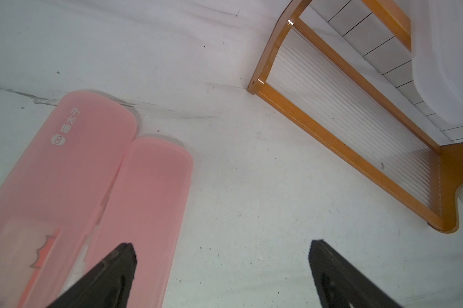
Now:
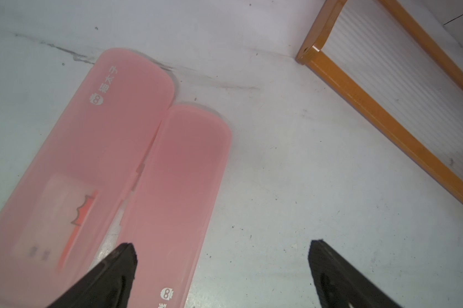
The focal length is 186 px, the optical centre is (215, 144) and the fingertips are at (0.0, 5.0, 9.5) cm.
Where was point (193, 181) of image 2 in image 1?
[159, 208]
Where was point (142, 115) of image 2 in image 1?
[106, 151]
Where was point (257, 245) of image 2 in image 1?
[225, 263]
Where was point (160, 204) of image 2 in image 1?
[126, 234]
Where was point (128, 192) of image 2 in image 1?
[92, 227]
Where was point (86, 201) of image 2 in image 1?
[47, 241]
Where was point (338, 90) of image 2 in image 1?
[284, 114]
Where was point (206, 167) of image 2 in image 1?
[170, 193]
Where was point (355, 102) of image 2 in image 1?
[299, 123]
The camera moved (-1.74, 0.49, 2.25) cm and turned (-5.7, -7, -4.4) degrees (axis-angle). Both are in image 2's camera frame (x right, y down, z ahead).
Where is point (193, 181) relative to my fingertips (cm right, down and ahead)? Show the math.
Match in image 1: (159, 208)
Lens distortion: small
With the camera's turn undone = (159, 208) rotated by (5.7, 7, 4.4) degrees = (180, 183)
Shift in x = 180 - 193 = -13 px
Pixels from centre = 180 - 215 = -35 px
Depth = (focal length * move right - pixels from centre * move ahead) / shift = (186 * (-1.74) - (-35) * 2.25) / (-13) = (-323.64 - (-78.75)) / (-13) = -244.89 / (-13) = 18.8 cm
Right of the camera ~ -2.1 cm
Down from the camera ~ 3.6 cm
Offset = (right, down, depth) - fingertips = (-2.1, 3.6, 18.8) - (0.0, 5.0, 9.5) = (-2.1, -1.4, 9.3) cm
If I closed now, would that point be between the fingertips? no
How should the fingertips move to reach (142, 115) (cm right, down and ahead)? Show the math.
Match in image 1: (106, 151)
Lens distortion: small, but non-square pixels can throw off triangulation
Depth by eye ~ 17.9 cm
Right of the camera ~ -7.0 cm
Down from the camera ~ -2.6 cm
Offset = (right, down, depth) - fingertips = (-7.0, -2.6, 17.9) - (0.0, 5.0, 9.5) = (-7.0, -7.6, 8.4) cm
If I closed now, would that point be between the fingertips? no
